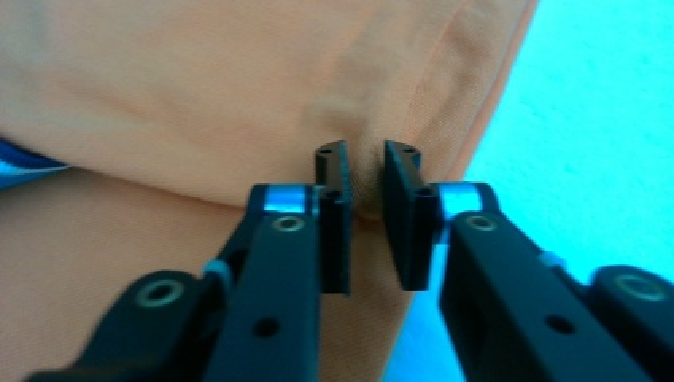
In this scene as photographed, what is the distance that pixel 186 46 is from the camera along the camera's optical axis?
0.137m

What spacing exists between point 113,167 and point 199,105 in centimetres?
3.5

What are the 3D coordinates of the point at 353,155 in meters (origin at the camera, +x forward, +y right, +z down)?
(0.111, 0.006, -0.011)

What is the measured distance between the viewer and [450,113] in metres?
0.120

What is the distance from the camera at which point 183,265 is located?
101 millimetres

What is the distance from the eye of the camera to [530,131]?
130 mm

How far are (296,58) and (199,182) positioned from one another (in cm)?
6.4

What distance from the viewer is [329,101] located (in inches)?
4.95

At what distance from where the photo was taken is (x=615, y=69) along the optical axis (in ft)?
0.479

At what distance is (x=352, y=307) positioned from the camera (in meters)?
0.092

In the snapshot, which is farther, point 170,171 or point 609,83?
point 609,83

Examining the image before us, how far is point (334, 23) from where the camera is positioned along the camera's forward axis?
0.146m

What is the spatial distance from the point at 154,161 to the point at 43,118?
0.139 feet

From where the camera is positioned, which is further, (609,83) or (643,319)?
(609,83)

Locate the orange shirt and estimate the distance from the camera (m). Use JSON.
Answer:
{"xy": [199, 96], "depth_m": 0.125}

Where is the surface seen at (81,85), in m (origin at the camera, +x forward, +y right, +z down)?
(0.124, -0.092, -0.038)

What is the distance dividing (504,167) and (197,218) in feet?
0.345

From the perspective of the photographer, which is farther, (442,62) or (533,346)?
(442,62)
